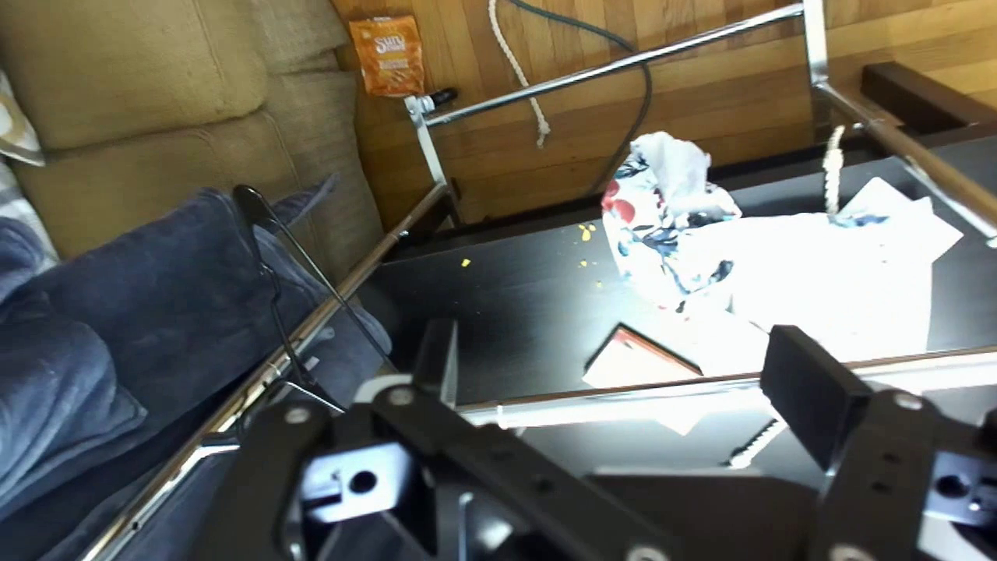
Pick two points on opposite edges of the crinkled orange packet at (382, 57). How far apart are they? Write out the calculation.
Physical size ≈ 14.3 cm
Edges: (357, 61), (422, 52)
Size in the image = sqrt((422 - 357)^2 + (61 - 52)^2) = 66 px
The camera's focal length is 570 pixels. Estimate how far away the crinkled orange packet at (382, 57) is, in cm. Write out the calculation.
Depth = focal length * physical size / size in the image = 570 * 14.3 / 66 = 123.5 cm
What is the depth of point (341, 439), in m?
0.111
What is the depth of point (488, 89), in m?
1.174
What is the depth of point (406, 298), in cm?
91.7
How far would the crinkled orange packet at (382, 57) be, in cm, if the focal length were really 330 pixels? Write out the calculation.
Depth = focal length * physical size / size in the image = 330 * 14.3 / 66 = 71.5 cm
